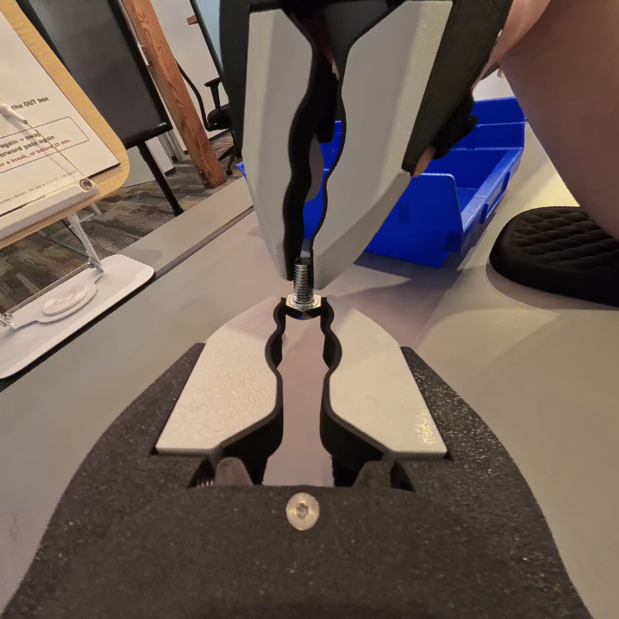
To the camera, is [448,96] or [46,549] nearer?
[46,549]

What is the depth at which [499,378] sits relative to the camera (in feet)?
0.67

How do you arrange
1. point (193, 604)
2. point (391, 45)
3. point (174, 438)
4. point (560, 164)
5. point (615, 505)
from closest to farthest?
point (193, 604) → point (174, 438) → point (391, 45) → point (615, 505) → point (560, 164)

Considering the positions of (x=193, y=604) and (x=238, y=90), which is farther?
(x=238, y=90)

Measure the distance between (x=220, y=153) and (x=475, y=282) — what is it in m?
4.60

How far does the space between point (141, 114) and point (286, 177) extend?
0.97 metres

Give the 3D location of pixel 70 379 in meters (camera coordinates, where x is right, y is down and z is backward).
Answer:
(-0.260, 0.076, -0.296)

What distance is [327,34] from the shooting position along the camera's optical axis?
0.11 metres

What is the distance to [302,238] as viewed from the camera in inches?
4.88

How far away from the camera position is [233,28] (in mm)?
101

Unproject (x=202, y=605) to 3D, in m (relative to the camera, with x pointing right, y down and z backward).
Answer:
(-0.015, 0.042, -0.038)

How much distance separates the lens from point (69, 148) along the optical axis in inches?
12.56

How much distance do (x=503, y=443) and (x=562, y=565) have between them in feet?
0.51

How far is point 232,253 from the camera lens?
42.0 centimetres

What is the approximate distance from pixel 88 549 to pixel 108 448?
0.02 meters

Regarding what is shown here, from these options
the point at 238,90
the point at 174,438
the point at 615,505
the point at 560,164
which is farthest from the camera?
the point at 560,164

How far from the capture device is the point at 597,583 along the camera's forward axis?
0.417 feet

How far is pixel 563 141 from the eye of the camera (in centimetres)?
18.9

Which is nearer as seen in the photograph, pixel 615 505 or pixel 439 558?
pixel 439 558

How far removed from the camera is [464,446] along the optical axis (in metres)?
0.06

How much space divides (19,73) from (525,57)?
0.46 meters

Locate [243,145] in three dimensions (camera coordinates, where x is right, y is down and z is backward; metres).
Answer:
(-0.026, -0.064, -0.111)

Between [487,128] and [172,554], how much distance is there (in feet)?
1.55
